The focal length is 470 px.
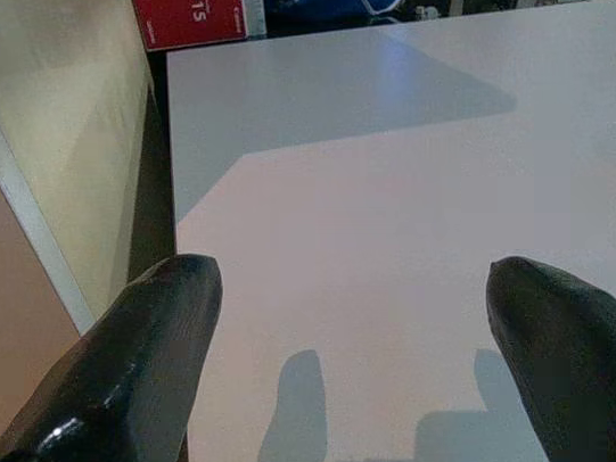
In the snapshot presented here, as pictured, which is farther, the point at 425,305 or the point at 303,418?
the point at 425,305

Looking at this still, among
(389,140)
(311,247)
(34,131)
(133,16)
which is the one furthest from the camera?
(133,16)

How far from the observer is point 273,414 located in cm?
17.8

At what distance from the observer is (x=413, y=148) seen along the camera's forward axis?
351 mm

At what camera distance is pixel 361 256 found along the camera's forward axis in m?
0.250

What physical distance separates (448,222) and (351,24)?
0.664 metres

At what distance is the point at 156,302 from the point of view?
0.075 meters

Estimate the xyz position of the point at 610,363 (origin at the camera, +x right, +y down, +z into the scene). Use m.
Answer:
(0.043, 0.019, 0.064)

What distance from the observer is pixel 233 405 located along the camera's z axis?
183 millimetres

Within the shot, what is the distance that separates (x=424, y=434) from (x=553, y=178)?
0.683ft

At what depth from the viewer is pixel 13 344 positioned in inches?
8.24

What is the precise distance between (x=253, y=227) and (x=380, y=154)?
0.122m

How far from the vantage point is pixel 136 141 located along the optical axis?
467 mm

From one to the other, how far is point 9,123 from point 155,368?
16.9 centimetres

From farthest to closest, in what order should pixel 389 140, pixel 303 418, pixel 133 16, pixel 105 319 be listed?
1. pixel 133 16
2. pixel 389 140
3. pixel 303 418
4. pixel 105 319

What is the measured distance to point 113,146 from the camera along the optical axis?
36.3cm

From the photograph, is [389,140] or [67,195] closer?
[67,195]

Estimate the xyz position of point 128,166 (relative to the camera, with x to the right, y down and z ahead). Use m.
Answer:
(-0.154, -0.055, 0.402)

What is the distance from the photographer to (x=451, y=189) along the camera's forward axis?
0.298 meters

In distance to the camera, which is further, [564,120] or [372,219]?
[564,120]

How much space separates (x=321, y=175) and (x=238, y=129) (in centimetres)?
12.1

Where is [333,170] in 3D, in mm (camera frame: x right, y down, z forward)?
(19, -44, 335)

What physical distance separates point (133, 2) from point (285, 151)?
1.542ft
